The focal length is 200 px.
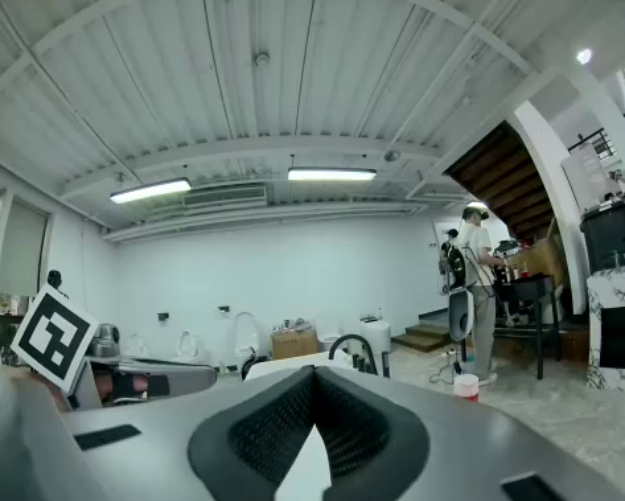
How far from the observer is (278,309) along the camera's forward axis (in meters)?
4.776

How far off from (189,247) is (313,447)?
17.424ft

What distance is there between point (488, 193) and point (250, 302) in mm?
6704

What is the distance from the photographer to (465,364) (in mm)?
2550

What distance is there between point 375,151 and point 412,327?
15.205ft

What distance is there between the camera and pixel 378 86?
245.5cm

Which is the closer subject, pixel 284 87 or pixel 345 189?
pixel 284 87

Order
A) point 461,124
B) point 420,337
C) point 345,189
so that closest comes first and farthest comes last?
point 461,124
point 420,337
point 345,189

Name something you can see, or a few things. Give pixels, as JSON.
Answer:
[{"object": "faucet", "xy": [367, 350]}]

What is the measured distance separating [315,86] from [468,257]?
3207mm

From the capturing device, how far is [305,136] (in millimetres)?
3324

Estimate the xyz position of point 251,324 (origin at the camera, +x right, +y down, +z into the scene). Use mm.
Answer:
(-1405, 1702, 4342)

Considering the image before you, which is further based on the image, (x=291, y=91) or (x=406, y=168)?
(x=406, y=168)

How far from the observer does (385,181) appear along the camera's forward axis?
16.834ft

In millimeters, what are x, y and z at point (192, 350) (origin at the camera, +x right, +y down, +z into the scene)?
(-2697, 2224, 3783)

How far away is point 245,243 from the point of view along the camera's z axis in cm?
503.6

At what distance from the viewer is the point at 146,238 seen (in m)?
4.592

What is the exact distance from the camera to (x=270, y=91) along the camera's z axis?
2396 millimetres
